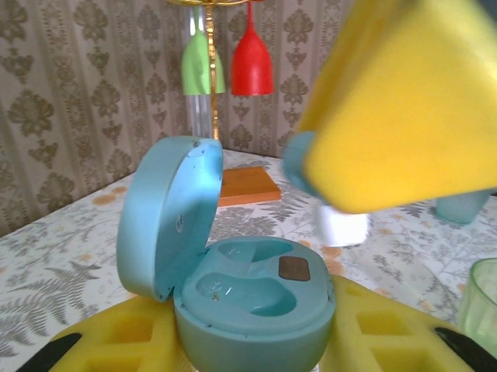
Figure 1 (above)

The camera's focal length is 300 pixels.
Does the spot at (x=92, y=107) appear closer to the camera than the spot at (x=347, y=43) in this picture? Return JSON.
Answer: {"estimate": false}
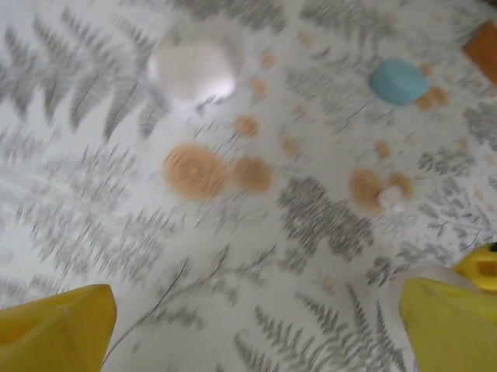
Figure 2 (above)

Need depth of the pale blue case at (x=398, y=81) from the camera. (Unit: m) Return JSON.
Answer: {"estimate_m": 0.29}
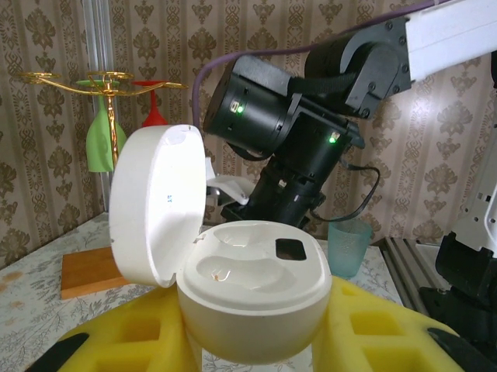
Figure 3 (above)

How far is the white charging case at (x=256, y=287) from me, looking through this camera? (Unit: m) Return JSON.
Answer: {"estimate_m": 0.07}
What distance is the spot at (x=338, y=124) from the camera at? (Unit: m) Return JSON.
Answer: {"estimate_m": 0.26}
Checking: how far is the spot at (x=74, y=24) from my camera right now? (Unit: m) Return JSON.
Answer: {"estimate_m": 0.67}
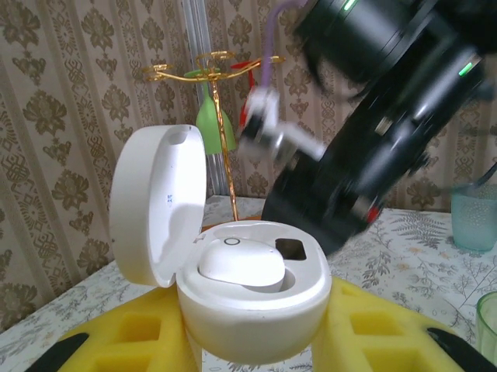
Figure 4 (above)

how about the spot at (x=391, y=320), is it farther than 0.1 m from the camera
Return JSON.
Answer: {"estimate": false}
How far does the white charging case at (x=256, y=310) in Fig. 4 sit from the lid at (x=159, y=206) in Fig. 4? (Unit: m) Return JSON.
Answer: {"estimate_m": 0.04}
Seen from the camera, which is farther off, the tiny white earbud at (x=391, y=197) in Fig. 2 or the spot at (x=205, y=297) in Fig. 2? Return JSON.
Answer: {"estimate": "tiny white earbud at (x=391, y=197) in Fig. 2"}
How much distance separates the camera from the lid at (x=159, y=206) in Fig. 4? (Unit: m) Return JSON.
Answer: {"estimate_m": 0.08}
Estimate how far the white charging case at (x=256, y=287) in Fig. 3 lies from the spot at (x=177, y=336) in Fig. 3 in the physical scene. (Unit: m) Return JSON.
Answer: {"estimate_m": 0.02}
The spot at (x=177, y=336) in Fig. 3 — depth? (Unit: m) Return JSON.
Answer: {"estimate_m": 0.06}
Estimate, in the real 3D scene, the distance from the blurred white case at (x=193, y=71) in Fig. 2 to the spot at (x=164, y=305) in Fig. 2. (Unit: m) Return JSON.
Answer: {"estimate_m": 0.15}
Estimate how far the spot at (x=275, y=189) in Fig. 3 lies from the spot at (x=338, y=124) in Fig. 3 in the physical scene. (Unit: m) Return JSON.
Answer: {"estimate_m": 0.08}
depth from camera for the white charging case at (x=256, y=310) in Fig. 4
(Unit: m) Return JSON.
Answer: {"estimate_m": 0.06}
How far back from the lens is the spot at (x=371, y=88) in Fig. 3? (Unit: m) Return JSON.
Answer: {"estimate_m": 0.23}
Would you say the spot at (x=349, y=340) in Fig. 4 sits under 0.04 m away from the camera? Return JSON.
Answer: {"estimate": false}
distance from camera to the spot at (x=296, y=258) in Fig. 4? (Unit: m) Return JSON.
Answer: {"estimate_m": 0.08}
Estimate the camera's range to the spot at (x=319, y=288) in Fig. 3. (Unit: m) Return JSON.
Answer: {"estimate_m": 0.07}
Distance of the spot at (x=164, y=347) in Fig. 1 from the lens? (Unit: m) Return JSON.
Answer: {"estimate_m": 0.06}
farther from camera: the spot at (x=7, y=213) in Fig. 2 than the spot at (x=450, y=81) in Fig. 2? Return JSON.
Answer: {"estimate": false}
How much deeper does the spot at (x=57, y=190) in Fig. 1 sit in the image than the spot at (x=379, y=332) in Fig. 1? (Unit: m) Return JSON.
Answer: {"estimate_m": 0.45}
